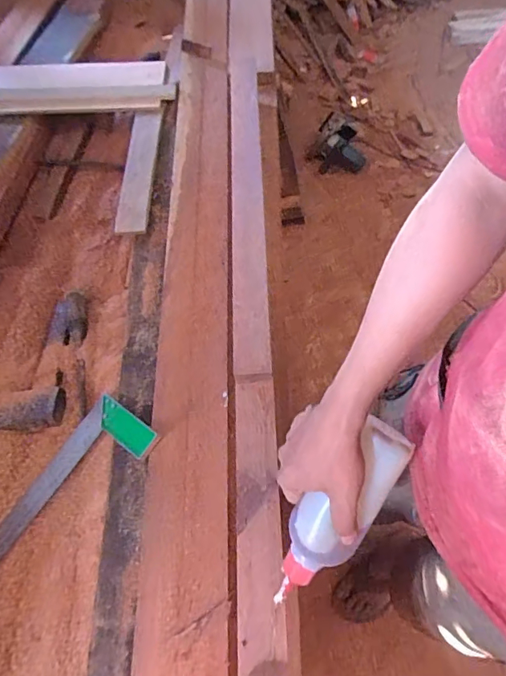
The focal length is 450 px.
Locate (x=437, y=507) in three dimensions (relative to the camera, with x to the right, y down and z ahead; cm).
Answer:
(17.1, 15.5, 41.9)

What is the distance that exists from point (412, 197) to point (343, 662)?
1445 millimetres

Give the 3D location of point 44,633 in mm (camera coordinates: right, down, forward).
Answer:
(-243, 344, 556)

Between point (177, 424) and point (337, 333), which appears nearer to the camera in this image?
point (177, 424)

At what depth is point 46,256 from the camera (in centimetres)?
84.9

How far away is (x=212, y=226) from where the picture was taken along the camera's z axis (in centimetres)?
78.9

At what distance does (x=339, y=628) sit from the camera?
1.068 meters

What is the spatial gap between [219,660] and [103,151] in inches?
37.23

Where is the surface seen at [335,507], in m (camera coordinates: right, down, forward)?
(0.077, 0.156, 0.423)

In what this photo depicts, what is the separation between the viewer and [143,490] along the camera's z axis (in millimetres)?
601

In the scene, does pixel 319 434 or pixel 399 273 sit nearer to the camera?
pixel 399 273

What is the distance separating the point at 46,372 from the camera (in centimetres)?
70.9

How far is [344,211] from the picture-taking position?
1.615 meters

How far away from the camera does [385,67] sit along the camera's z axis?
2091 mm

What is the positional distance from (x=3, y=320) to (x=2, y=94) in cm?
48.6

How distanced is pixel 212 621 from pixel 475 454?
38.2 cm

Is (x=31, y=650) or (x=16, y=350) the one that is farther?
(x=16, y=350)

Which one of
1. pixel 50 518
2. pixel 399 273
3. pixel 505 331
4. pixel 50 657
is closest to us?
pixel 505 331

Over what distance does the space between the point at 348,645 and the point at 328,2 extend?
2461mm

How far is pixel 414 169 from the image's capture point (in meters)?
1.688

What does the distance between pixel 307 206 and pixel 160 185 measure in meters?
0.878

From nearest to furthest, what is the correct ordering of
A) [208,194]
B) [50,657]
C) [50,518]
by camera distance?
1. [50,657]
2. [50,518]
3. [208,194]

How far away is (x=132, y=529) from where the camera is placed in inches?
23.00
